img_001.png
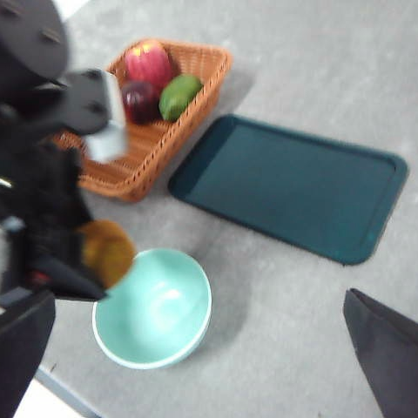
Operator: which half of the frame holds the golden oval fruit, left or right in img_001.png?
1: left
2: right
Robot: 1
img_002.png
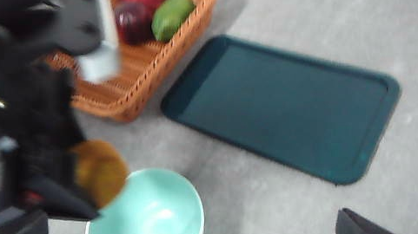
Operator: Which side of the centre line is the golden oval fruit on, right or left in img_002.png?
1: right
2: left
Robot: 2
